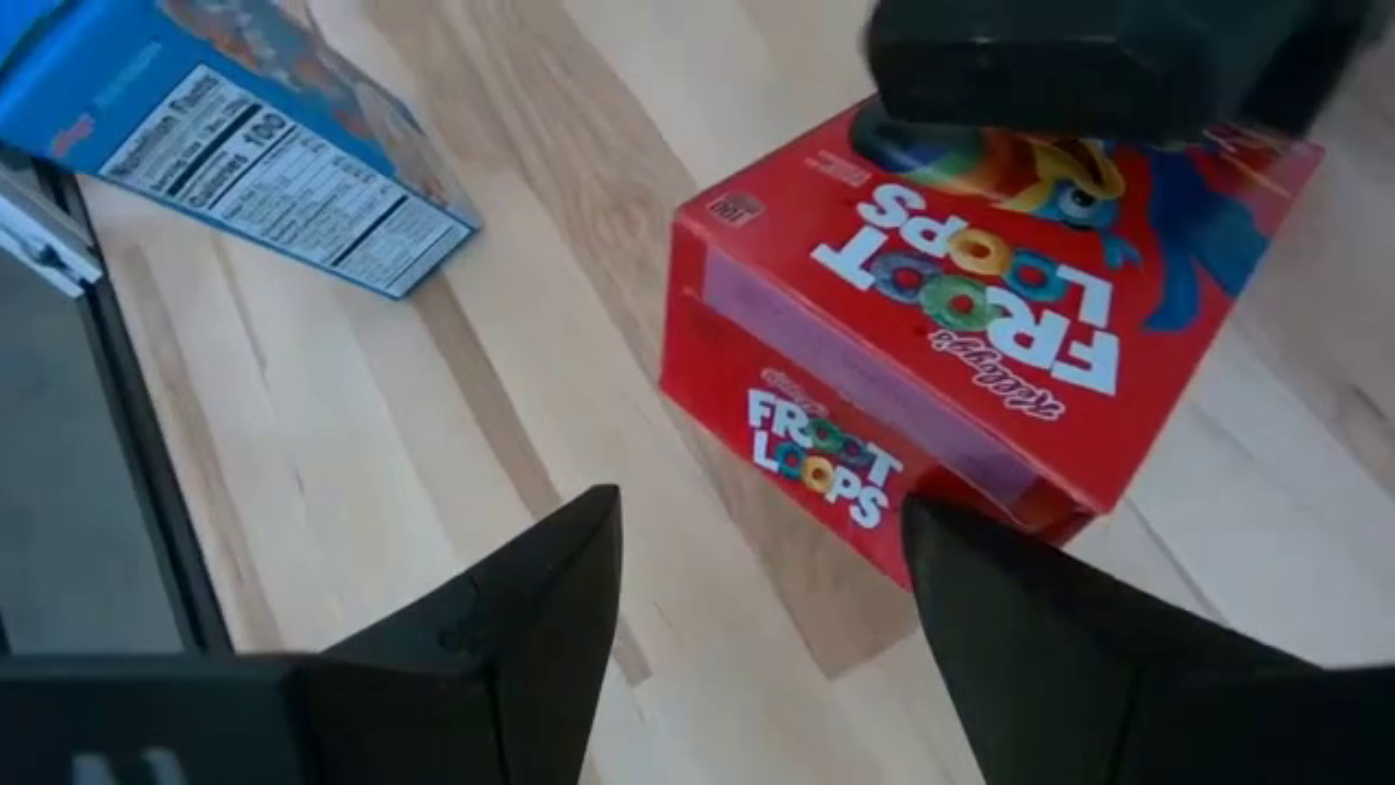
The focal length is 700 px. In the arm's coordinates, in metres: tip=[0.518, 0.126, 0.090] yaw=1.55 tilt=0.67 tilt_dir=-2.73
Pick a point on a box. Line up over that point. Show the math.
Box: at (955, 286)
Going straight down, the gripper lands at: (846, 543)
Error right in the picture ≈ 0.029 m
Error up in the picture ≈ 0.029 m
Picture right, in the arm's axes = (cos(yaw), sin(yaw)) = (cos(1.55), sin(1.55)) = (0.021, 1.000)
Picture up, in the arm's axes = (-sin(yaw), cos(yaw)) = (-1.000, 0.021)
Move = error right × picture right + error up × picture up = 0.029 × (0.021, 1.000) + 0.029 × (-1.000, 0.021) = (-0.028, 0.030) m
New position = tip + move = (0.518, 0.126) + (-0.028, 0.030) = (0.490, 0.156) m
Distance to move = √((-0.028)² + 0.030²) = 0.041 m
Already lined up (within 0.02 m)? 0.041 ≥ 0.02, so no
